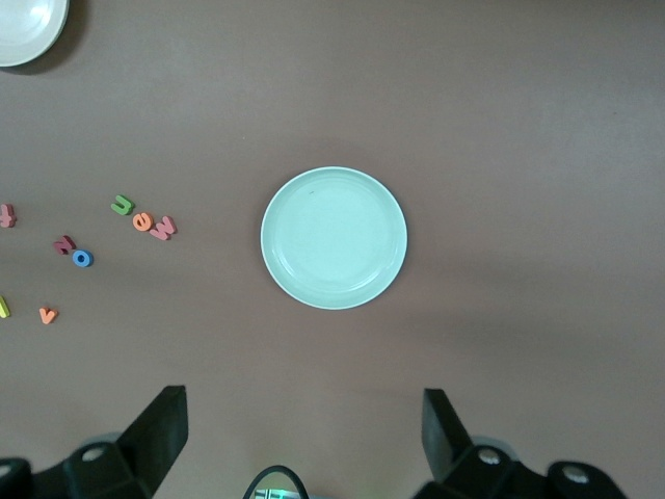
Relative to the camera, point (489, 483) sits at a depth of 95 millimetres.
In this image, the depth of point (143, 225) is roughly 570 millimetres.
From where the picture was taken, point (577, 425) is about 623 millimetres away.
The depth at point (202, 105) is 534 millimetres.
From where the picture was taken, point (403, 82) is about 518 millimetres away.
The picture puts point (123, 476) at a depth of 100 millimetres.
